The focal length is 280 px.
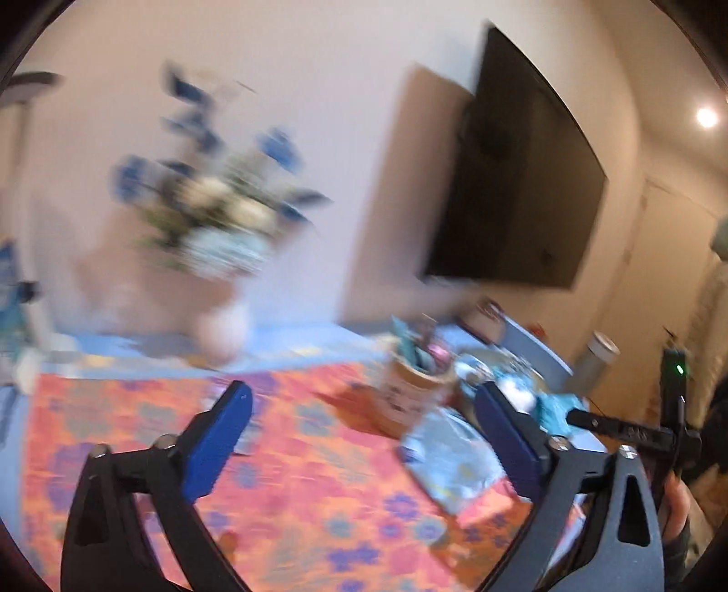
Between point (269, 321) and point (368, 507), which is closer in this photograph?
point (368, 507)

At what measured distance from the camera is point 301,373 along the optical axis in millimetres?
430

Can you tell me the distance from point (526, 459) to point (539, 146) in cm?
70.1

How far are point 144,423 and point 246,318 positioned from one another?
0.220 m

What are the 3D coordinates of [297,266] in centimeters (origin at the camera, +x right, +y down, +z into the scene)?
(-11.4, -6.8, 49.0)

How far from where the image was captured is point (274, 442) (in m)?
0.310

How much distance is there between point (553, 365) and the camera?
0.565 metres

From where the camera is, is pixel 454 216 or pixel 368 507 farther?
pixel 454 216

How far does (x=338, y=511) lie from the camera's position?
0.249 m

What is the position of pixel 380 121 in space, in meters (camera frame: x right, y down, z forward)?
(0.033, -0.313, 0.406)

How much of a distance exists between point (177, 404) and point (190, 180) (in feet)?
0.947

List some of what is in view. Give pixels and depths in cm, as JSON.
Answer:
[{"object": "pale blue patterned cloth", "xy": [451, 465], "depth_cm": 28.9}, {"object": "wooden cup", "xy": [410, 392], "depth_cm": 32.5}, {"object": "dark screen", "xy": [523, 182], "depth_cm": 51.4}, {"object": "orange floral cloth", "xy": [296, 478], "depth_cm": 27.4}]

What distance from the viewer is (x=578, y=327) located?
6.064 ft

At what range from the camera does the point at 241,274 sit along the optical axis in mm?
323

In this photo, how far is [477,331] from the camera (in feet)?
2.340

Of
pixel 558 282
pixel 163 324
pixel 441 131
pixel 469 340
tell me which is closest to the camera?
pixel 163 324

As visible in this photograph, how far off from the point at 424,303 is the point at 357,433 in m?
0.424

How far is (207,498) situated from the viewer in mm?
214
